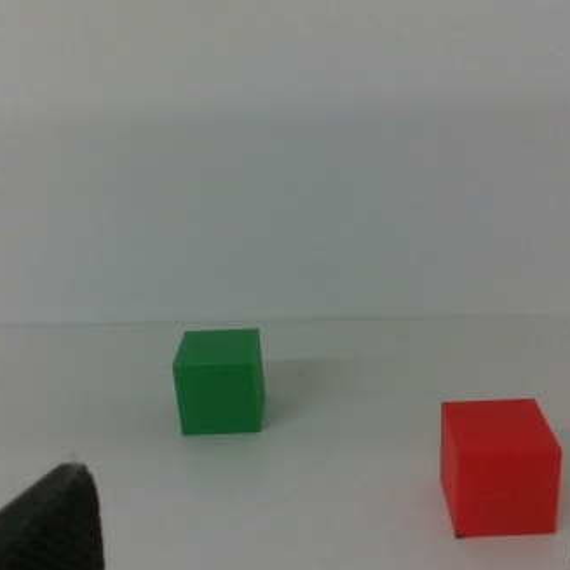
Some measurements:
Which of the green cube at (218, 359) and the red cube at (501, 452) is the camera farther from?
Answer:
The green cube
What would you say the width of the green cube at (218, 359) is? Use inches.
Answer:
2.1 inches
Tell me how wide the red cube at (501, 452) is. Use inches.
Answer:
2.3 inches
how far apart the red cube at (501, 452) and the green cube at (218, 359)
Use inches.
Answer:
7.3 inches
